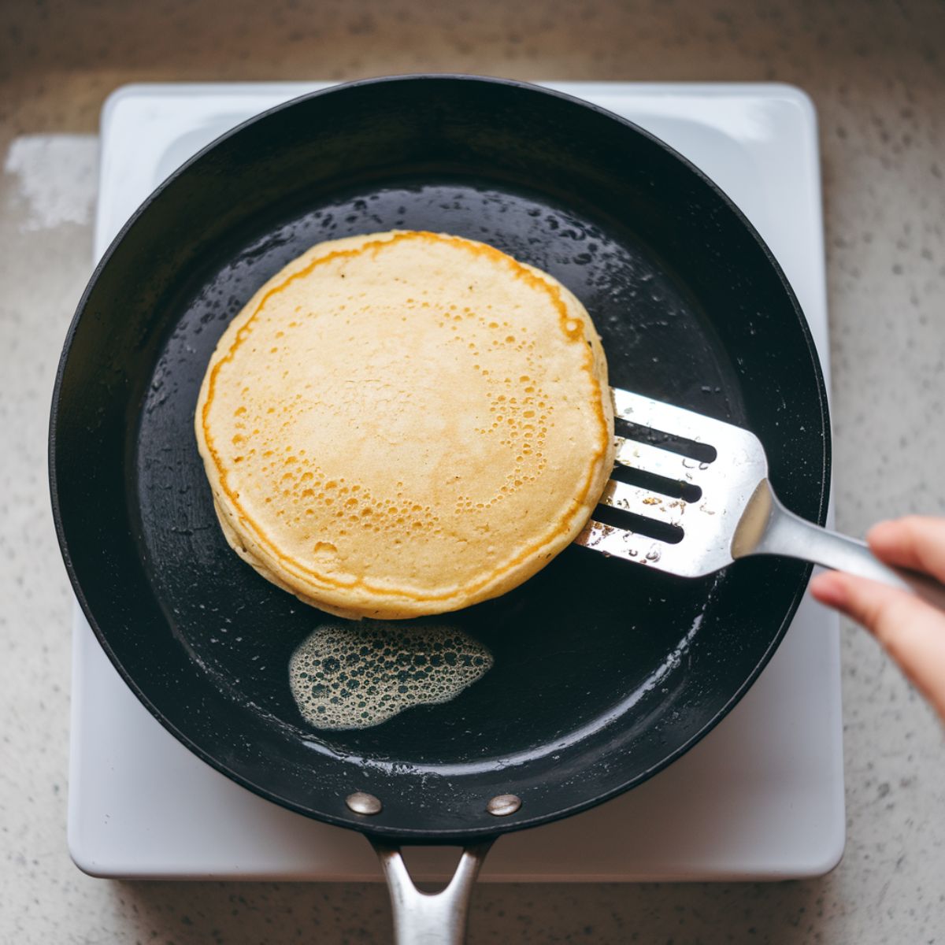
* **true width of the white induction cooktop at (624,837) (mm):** 308
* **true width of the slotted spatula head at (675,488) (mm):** 55
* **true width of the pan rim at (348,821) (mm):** 258
